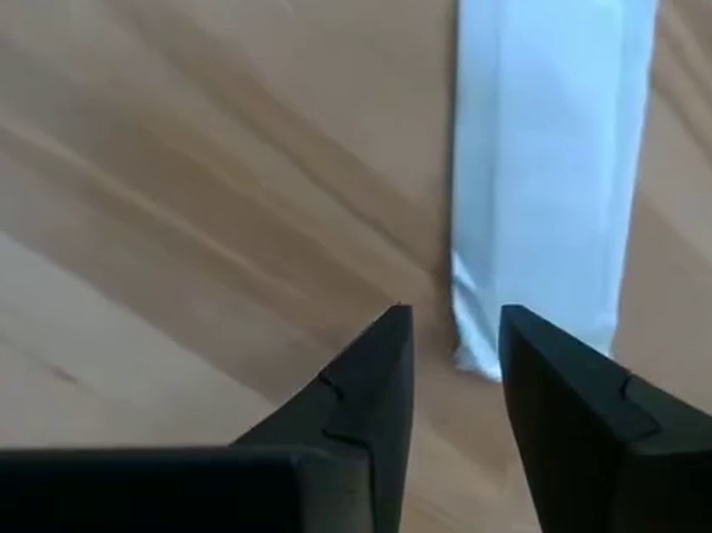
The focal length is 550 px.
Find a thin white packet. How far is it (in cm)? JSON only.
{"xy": [558, 11], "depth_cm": 10.6}
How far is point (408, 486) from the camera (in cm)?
13.6
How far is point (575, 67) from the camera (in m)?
0.110
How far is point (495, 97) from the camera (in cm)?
10.9
